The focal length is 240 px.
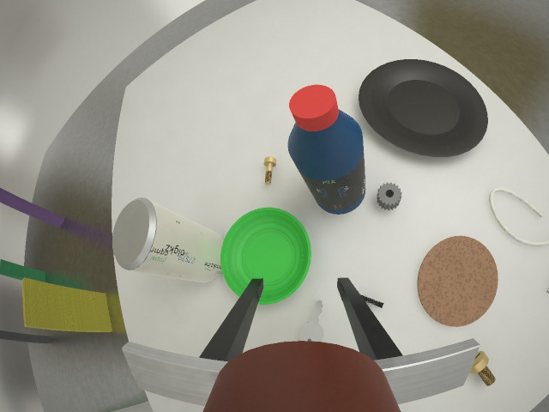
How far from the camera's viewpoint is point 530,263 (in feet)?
0.483

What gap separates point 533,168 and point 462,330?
0.721ft

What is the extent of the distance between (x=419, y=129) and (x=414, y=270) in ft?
0.549

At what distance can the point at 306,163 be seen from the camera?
0.553ft

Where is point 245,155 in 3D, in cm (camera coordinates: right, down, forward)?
(-4.0, -6.8, 32.5)

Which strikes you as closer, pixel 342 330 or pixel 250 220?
pixel 342 330

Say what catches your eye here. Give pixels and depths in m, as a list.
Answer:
- coaster (457, 281): 0.178 m
- bottle (327, 149): 0.155 m
- key (313, 325): 0.217 m
- gear (389, 191): 0.228 m
- bowl (266, 253): 0.262 m
- bolt (372, 301): 0.202 m

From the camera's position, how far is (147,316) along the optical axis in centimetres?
29.8

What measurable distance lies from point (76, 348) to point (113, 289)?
0.884 meters

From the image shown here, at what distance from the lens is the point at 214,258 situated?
9.97 inches

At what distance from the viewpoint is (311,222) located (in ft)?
0.851

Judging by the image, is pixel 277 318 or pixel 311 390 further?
pixel 277 318

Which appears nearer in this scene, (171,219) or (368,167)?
(171,219)

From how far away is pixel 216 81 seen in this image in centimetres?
42.4

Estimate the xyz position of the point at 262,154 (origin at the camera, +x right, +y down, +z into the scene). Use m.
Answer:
(-0.016, -0.067, 0.315)

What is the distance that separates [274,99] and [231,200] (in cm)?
17.0

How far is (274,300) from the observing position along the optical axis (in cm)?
22.5

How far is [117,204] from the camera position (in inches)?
16.13
